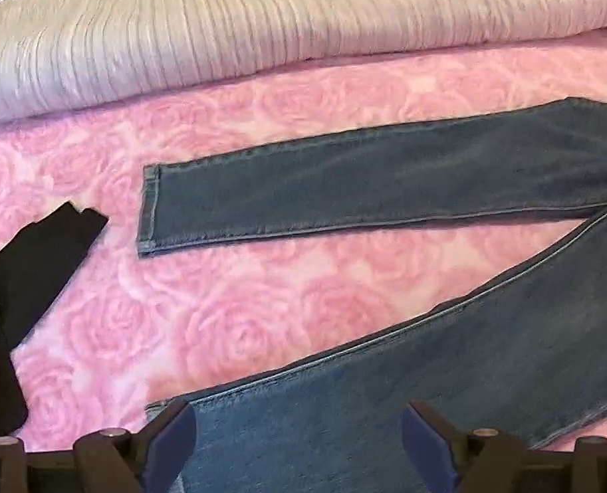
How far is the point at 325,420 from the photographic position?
41.9cm

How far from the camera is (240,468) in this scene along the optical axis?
0.40 meters

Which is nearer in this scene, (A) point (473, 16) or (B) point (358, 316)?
(B) point (358, 316)

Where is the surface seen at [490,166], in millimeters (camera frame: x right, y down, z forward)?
(243, -109, 611)

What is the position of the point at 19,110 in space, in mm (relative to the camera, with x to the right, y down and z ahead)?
(-463, -236, 701)

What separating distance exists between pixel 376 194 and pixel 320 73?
282 mm

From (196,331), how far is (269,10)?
1.627 feet

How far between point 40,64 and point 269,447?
656mm

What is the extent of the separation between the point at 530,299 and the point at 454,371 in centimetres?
12.3

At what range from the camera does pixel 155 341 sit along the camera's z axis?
0.50m

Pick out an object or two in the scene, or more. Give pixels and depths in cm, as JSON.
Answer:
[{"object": "rolled white quilt", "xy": [242, 12], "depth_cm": 69.7}, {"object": "pink flowered bedspread", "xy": [242, 325], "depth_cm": 49.6}]

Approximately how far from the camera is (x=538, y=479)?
8.3cm

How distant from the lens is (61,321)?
516 millimetres

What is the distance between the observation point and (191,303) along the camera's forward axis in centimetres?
52.2

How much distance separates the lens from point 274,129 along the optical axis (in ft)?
2.21

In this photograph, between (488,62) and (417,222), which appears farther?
(488,62)

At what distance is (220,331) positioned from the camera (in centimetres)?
49.6
